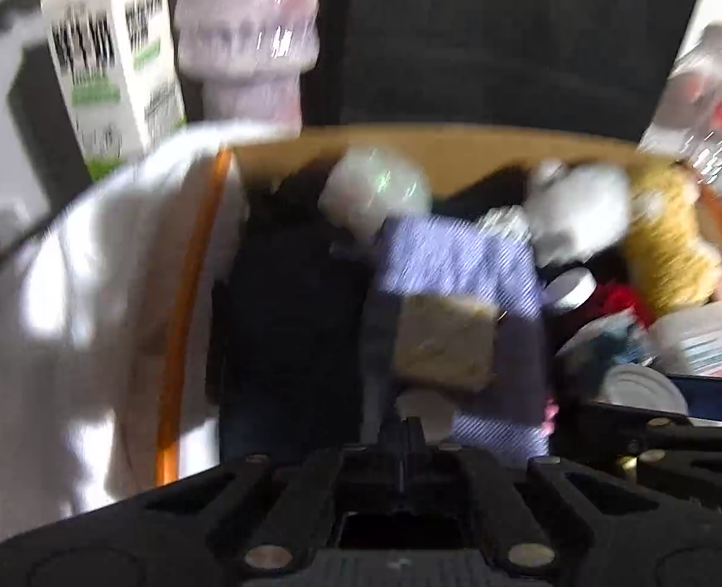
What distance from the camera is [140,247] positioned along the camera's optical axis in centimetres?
22.4

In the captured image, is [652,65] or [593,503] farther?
[652,65]

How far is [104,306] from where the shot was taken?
200mm

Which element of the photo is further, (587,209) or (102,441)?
(587,209)

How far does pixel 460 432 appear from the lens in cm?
18.3

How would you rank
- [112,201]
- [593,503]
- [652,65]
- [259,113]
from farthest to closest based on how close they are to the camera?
[259,113] → [652,65] → [112,201] → [593,503]

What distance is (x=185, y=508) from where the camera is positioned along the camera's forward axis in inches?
2.91

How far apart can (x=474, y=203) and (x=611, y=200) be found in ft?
0.29

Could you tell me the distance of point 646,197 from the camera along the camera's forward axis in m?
0.22

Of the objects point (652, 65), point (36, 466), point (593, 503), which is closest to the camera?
point (593, 503)

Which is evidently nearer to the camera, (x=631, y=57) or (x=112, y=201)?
(x=112, y=201)

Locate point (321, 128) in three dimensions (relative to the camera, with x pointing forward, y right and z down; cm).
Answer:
(35.9, -3.5, -13.9)

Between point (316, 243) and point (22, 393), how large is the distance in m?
0.18

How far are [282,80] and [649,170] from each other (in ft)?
0.89

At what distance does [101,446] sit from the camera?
179 millimetres

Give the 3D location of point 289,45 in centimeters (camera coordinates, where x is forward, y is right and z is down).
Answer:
(29.7, -5.7, -18.5)

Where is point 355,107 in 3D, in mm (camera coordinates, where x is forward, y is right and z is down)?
(325, -6, -143)

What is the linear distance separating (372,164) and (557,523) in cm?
19.7

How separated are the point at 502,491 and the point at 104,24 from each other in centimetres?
32.8

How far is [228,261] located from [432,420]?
0.13 metres

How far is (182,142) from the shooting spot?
268mm

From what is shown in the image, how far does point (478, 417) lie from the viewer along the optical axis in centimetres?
18.5

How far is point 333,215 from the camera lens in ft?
0.74
